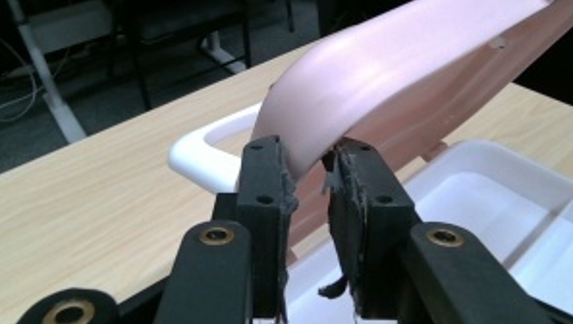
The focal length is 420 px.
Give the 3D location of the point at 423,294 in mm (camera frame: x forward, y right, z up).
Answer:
(63, 20, -20)

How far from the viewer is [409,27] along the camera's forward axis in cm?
10.2

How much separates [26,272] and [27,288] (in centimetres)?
1.8

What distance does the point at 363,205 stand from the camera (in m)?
0.078

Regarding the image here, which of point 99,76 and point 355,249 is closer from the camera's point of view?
point 355,249

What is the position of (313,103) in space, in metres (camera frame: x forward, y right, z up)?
(0.097, 0.006, 0.014)

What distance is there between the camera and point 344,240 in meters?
0.086

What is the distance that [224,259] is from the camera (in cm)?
6.4

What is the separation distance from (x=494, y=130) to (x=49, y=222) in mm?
526

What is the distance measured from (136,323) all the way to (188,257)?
1.3cm

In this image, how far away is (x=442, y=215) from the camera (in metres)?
0.287

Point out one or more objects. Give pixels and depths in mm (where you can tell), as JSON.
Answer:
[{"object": "white handle", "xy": [201, 153]}, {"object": "open box", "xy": [539, 230], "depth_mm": 277}]

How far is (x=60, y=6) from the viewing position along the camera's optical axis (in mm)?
1607

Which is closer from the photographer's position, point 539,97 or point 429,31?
point 429,31

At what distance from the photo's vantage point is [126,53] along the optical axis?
2.033 metres

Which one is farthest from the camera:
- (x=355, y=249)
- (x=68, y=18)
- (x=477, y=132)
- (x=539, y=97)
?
(x=68, y=18)

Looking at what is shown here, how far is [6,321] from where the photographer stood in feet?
1.130

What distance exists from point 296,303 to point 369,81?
17.9 cm
